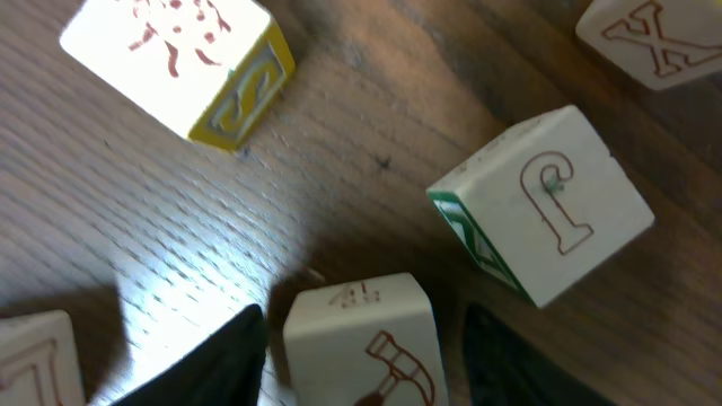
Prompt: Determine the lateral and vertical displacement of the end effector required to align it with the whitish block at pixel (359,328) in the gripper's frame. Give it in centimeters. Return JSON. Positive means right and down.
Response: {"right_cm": 0.1, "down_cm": -1.7}

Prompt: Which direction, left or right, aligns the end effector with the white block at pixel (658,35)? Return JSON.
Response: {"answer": "right"}

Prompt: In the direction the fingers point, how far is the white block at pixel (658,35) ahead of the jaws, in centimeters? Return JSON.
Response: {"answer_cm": 2.2}

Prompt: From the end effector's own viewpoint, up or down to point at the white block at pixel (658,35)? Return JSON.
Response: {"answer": "up"}

